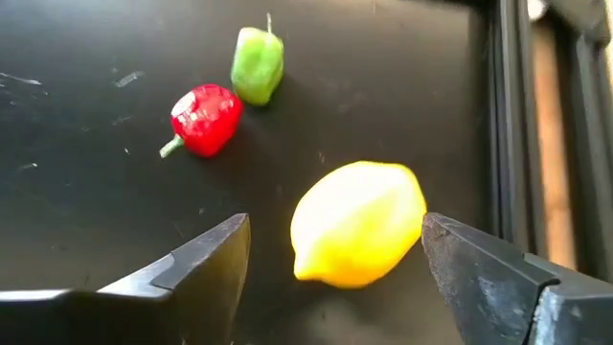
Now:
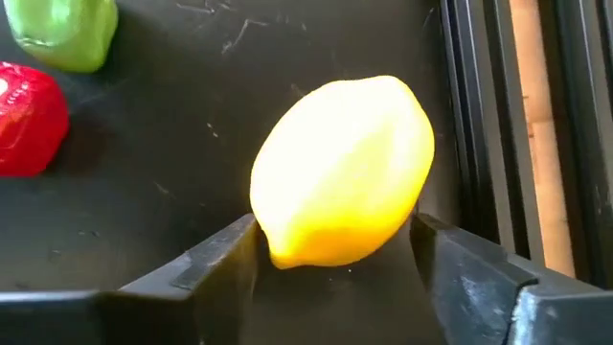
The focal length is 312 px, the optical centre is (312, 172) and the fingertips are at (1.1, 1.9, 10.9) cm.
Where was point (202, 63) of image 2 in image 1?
[323, 114]
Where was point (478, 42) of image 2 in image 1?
[514, 151]
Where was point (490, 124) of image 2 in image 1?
[518, 204]
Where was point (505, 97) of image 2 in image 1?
[530, 186]
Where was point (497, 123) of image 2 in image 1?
[524, 204]
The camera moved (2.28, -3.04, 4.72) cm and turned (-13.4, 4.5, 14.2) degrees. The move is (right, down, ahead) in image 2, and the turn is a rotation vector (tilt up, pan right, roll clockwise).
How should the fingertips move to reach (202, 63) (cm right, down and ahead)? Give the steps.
Match in image 1: (323, 114)
Lens distortion: small
Corrected for the turn = (323, 114) rotated by (13.4, -4.5, -14.2) degrees = (273, 36)
Shift in x = 273 - 202 = 71 px
Pixels from centre = 273 - 312 = -39 px
Depth = (focal length * move right - pixels from centre * move ahead) / shift = (312 * 2.28 - (-39) * 4.72) / 71 = (711.36 - (-184.08)) / 71 = 895.44 / 71 = 12.6 cm
Right of the camera = (x - centre x) * depth / focal length = (202 - 312) * 12.6 / 312 = -4.4 cm
Down from the camera = (y - centre y) * depth / focal length = (63 - 172) * 12.6 / 312 = -4.4 cm
From the fingertips = (right, down, depth) - fingertips = (-4.4, -4.4, 12.6) - (1.1, 1.9, 10.9) = (-5.5, -6.3, 1.7) cm
Between the fingers? no
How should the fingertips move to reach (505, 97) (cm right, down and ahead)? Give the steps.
Match in image 1: (530, 186)
Lens distortion: small
Corrected for the turn = (530, 186) rotated by (13.4, -4.5, -14.2) degrees = (490, 63)
Shift in y = 63 - 97 = -34 px
Pixels from centre = 63 - 172 = -109 px
Depth = (focal length * move down - pixels from centre * move ahead) / shift = (312 * (-3.04) - (-109) * 4.72) / (-34) = (-948.48 - (-514.48)) / (-34) = -434 / (-34) = 12.8 cm
Right of the camera = (x - centre x) * depth / focal length = (505 - 312) * 12.8 / 312 = 7.9 cm
Down from the camera = (y - centre y) * depth / focal length = (97 - 172) * 12.8 / 312 = -3.1 cm
From the fingertips = (right, down, depth) - fingertips = (7.9, -3.1, 12.8) - (1.1, 1.9, 10.9) = (6.8, -5.0, 1.9) cm
Between the fingers? no
